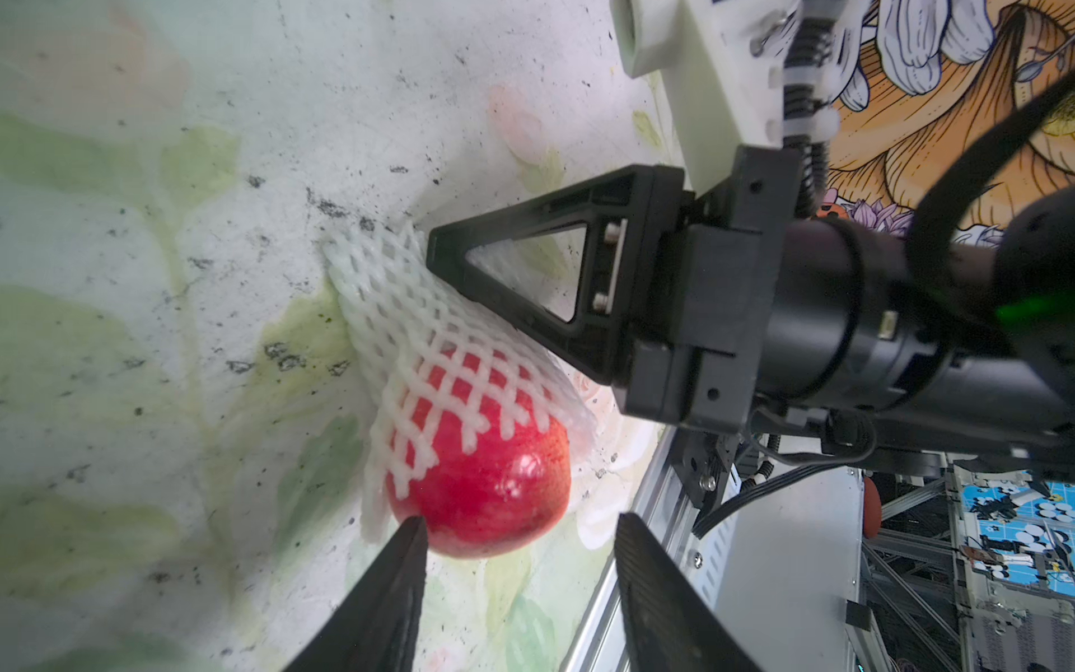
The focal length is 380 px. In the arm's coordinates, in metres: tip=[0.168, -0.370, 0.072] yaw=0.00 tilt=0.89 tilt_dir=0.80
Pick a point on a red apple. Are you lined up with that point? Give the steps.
Red apple: at (487, 482)
Spot straight below the gripper: (516, 533)
Offset right in the image ≈ -0.008 m
Offset up in the image ≈ 0.013 m
Image right, in the arm's axes = (cos(yaw), sin(yaw)) = (cos(0.00), sin(0.00)) = (1.000, 0.000)
Image up, in the arm's axes = (-sin(yaw), cos(yaw)) = (0.000, 1.000)
Move = offset right × image right + offset up × image up = -0.008 × (1.000, 0.000) + 0.013 × (0.000, 1.000) = (-0.008, 0.013) m
Target = tip + move = (0.168, -0.370) + (-0.008, 0.013) = (0.160, -0.357) m
Distance to move = √((-0.008)² + 0.013²) = 0.015 m
Lined up (within 0.02 m)? 0.015 < 0.02, so yes
